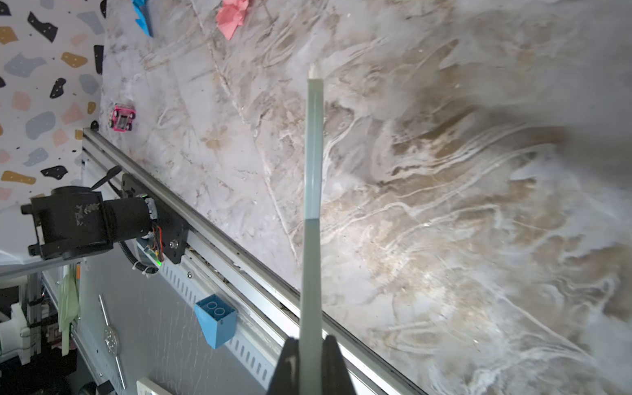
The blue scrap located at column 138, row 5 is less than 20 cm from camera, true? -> no
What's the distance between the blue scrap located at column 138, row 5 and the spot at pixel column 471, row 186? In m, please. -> Roughly 0.522 m in a straight line.
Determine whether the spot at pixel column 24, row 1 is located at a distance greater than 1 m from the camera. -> no
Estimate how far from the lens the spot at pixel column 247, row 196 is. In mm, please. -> Approximately 342 mm.
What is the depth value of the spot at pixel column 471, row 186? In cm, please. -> 21.1 cm, roughly.
